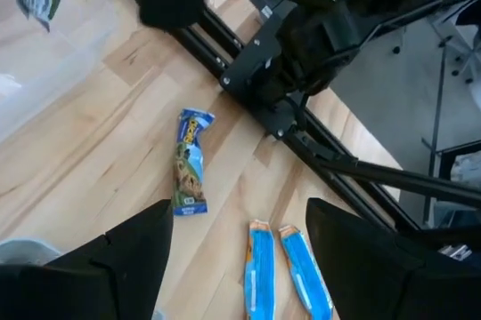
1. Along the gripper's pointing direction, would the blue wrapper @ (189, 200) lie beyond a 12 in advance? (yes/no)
no
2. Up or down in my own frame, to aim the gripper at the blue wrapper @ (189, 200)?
down
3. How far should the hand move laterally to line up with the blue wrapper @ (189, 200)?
4.0 cm to the left
